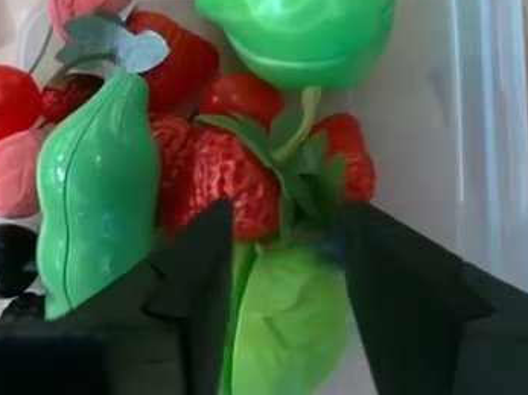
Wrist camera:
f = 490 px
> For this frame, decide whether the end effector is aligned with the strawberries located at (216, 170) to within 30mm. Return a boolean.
true
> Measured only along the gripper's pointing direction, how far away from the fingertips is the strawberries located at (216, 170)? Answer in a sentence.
Along where the gripper points, the separation between its tips and the strawberries located at (216, 170) is 18mm.
